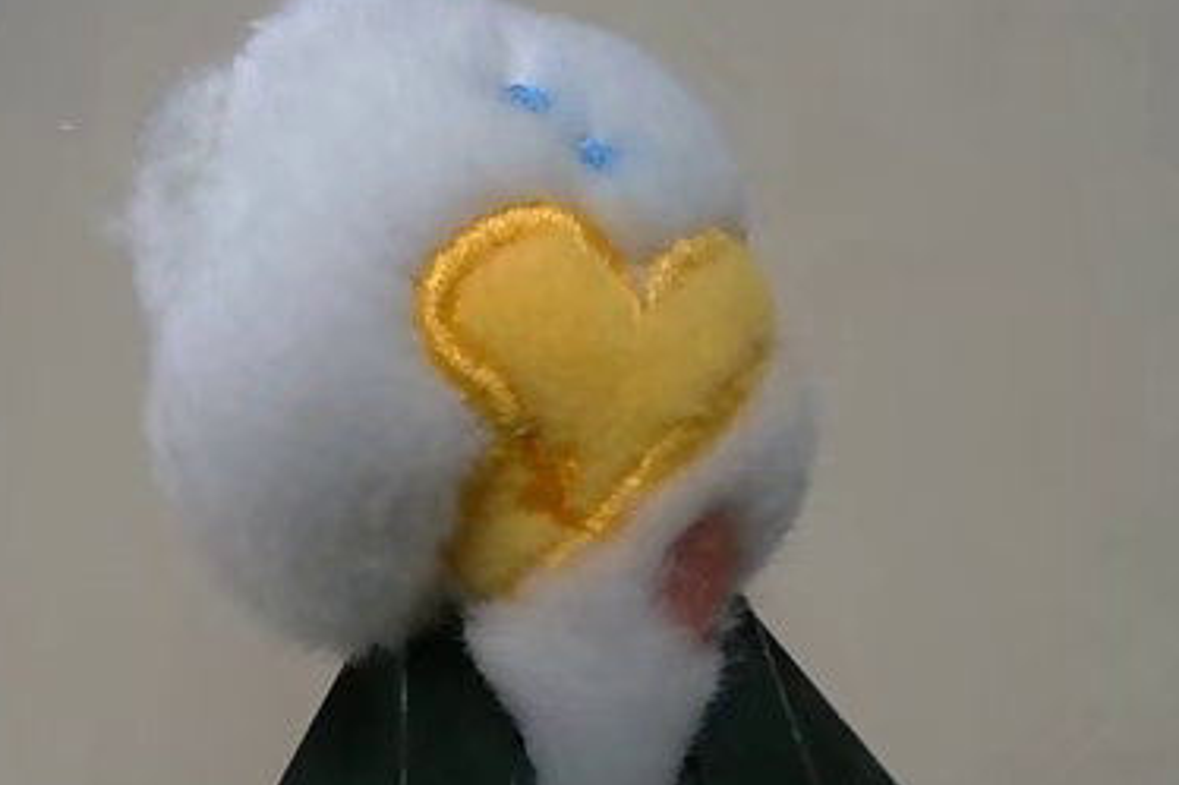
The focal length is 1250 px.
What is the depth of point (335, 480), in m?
0.07
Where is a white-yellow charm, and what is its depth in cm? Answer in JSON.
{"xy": [468, 307], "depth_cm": 6.6}
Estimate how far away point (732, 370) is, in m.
0.07
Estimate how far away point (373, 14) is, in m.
0.08
